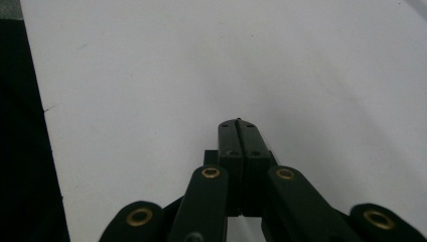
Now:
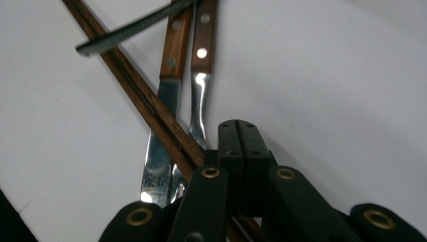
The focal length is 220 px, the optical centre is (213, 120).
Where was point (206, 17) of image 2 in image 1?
out of view
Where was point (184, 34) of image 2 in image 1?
out of view
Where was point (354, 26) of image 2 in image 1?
out of view
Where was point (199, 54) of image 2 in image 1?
out of view
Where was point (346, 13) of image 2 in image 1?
out of view
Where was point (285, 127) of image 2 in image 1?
moved
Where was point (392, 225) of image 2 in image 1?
on the gripper
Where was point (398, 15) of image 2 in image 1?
out of view
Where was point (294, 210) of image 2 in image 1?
on the gripper
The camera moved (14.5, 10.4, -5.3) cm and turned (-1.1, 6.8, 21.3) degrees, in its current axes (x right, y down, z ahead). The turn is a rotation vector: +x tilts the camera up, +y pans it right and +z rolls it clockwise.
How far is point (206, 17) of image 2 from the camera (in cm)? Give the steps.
Same point in image 1: out of view, so can't triangulate
Depth ≈ 13.9 cm
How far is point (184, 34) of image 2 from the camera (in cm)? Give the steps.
Same point in image 1: out of view, so can't triangulate
Depth ≈ 13.5 cm
